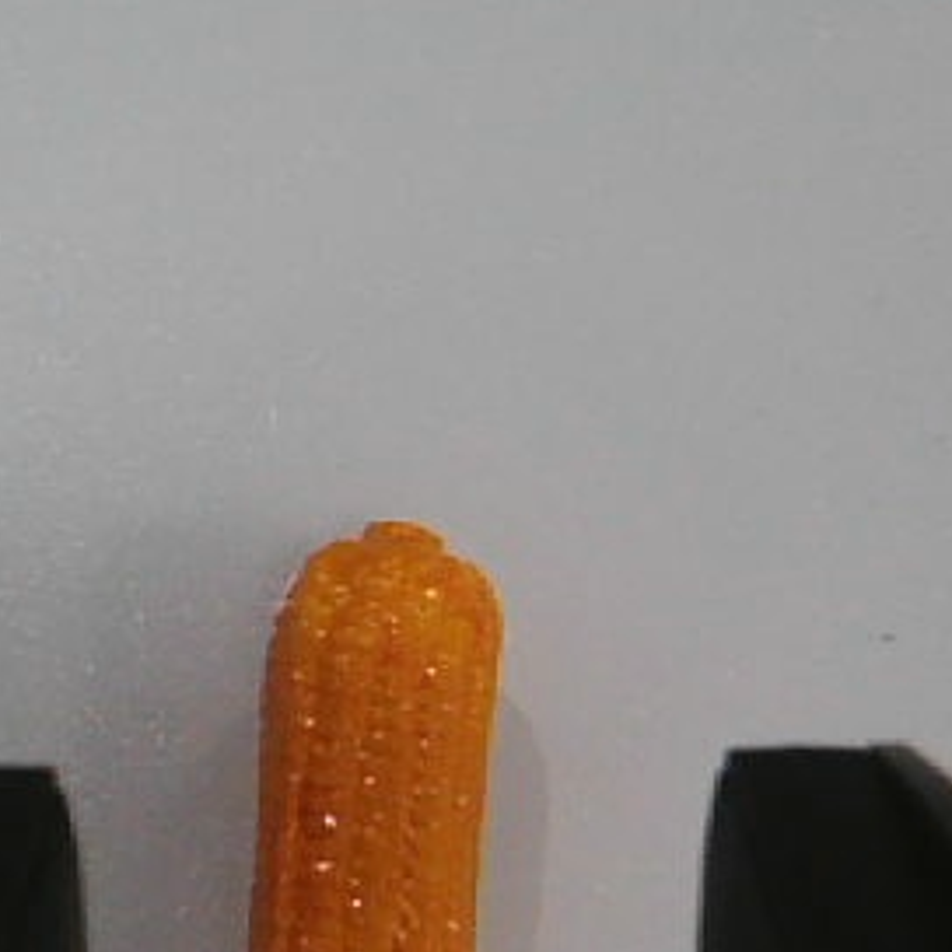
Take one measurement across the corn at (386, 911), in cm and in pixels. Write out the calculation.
Actual size ≈ 4.0 cm
Opposite edges: (254, 901), (474, 919)
Apparent size = √((474 − 254)² + (919 − 901)²) = 221 px
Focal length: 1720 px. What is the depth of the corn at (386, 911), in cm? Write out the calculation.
Depth = focal length × actual size / apparent size = 1720 × 4.0 / 221 = 31.1 cm
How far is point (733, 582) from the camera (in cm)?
37.8
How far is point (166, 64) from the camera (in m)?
0.438
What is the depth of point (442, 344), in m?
0.403
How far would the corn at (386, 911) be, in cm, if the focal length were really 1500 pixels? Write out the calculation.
Depth = focal length × actual size / apparent size = 1500 × 4.0 / 221 = 27.1 cm
